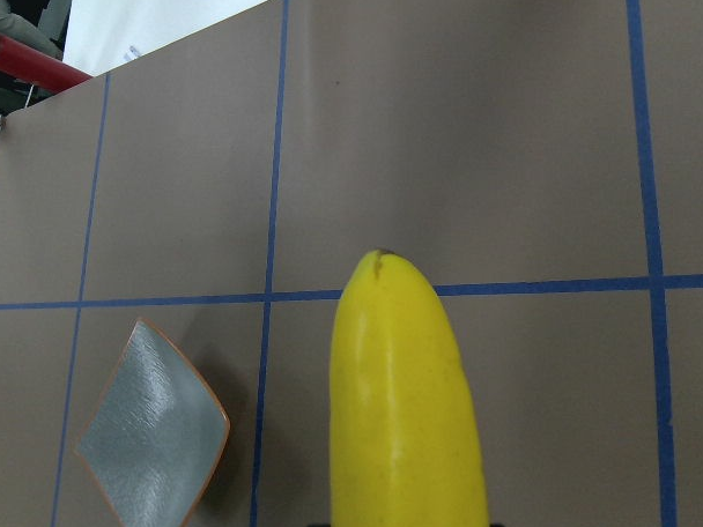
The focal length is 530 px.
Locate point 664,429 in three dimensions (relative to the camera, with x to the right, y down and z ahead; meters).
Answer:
(0.230, 0.122, 0.388)

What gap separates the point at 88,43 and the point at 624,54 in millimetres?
1169

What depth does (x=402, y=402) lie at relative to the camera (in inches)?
5.46

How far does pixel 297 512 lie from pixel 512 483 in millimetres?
237

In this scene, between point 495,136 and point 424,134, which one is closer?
point 495,136

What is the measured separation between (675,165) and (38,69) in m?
1.095

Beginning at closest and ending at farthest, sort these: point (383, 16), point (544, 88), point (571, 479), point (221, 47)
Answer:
1. point (571, 479)
2. point (544, 88)
3. point (383, 16)
4. point (221, 47)

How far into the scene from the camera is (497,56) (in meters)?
0.512

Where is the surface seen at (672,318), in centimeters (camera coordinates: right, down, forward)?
(24.1, 4.1, 39.7)

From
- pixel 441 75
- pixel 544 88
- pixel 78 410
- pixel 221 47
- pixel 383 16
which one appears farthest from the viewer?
pixel 78 410

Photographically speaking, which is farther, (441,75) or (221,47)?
(221,47)

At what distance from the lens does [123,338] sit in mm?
779

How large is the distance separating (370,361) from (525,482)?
356mm

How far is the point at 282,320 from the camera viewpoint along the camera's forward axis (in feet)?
2.011

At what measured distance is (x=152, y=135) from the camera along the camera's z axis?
0.820 metres

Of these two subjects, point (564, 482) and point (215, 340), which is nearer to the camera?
point (564, 482)

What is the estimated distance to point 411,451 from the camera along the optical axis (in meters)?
0.132

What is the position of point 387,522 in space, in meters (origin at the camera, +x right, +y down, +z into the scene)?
(0.009, 0.062, 0.127)

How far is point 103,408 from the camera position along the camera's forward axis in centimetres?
68.4

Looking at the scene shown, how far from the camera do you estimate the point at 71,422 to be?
2.692 ft

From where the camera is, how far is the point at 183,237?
738 mm

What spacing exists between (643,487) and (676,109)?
29.2 centimetres

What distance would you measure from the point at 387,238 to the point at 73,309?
589 millimetres
